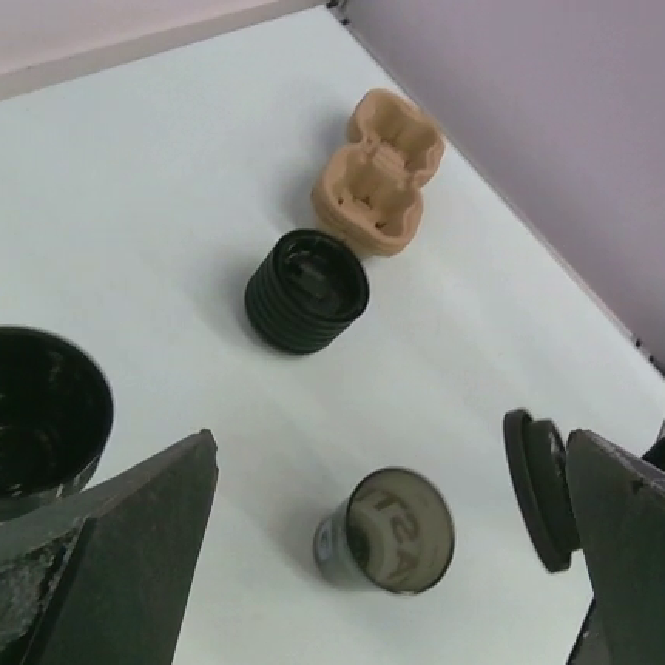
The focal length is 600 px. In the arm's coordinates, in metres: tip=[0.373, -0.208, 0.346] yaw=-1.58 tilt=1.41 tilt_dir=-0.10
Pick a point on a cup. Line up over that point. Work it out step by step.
Cup: at (388, 539)
Spot straight below the gripper: (151, 612)
Offset right in the picture ≈ 0.172 m
Offset up in the picture ≈ 0.066 m
Picture right, in the arm's axes = (cos(yaw), sin(yaw)) = (cos(-1.58), sin(-1.58)) = (-0.009, -1.000)
Picture up, in the arm's axes = (-sin(yaw), cos(yaw)) = (1.000, -0.009)
Move = offset right * picture right + offset up * picture up = 0.172 * (-0.009, -1.000) + 0.066 * (1.000, -0.009) = (0.064, -0.173) m
Target = tip + move = (0.373, -0.208) + (0.064, -0.173) = (0.437, -0.381) m
Distance to move = sqrt(0.064^2 + (-0.173)^2) = 0.184 m
Lined up before moving (within 0.02 m)? 0.184 >= 0.02, so no
